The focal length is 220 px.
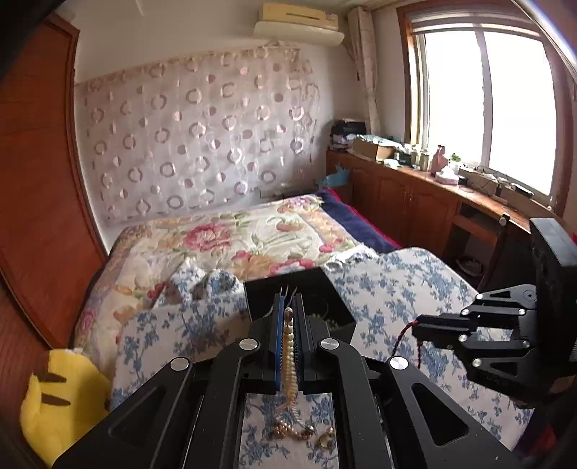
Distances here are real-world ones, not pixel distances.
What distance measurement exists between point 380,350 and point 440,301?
0.173 meters

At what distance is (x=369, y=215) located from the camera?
184.3cm

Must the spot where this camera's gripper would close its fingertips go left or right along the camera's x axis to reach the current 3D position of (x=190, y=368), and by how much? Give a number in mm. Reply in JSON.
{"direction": "left", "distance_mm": 34}

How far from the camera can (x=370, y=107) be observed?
1732mm

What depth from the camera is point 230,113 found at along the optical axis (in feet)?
5.527

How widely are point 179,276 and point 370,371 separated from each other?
0.869 metres

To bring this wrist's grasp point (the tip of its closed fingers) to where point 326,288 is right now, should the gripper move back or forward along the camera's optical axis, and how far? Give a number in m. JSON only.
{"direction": "forward", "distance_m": 0.208}

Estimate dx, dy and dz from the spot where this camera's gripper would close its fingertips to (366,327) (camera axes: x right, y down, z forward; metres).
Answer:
(0.122, 0.093, 0.182)

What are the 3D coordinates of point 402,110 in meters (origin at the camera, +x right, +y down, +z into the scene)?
(1.049, -1.229, 1.554)

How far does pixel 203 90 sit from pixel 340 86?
1389 mm

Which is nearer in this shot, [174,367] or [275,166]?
[174,367]

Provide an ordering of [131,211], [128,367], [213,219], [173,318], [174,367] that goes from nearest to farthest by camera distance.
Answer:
[174,367], [128,367], [173,318], [213,219], [131,211]

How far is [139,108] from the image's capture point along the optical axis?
1315mm

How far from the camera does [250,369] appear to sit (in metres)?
0.071

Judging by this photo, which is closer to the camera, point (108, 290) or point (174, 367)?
point (174, 367)

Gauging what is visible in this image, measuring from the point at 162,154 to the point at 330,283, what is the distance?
6.402ft

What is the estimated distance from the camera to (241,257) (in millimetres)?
949

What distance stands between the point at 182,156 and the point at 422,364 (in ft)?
6.862

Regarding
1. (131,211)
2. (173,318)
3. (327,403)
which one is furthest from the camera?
(131,211)

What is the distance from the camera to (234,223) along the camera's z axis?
4.131 feet

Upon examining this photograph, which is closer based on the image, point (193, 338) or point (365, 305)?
point (193, 338)

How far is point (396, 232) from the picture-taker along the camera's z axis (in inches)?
62.20

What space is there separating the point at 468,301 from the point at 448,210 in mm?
1051

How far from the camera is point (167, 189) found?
5.877 feet

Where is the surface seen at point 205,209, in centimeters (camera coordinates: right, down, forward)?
(-80.5, -34.6, 202.9)

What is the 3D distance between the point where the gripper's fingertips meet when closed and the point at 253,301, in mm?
223

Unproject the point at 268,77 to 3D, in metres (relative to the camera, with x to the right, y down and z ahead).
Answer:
(-0.177, -1.545, 1.607)
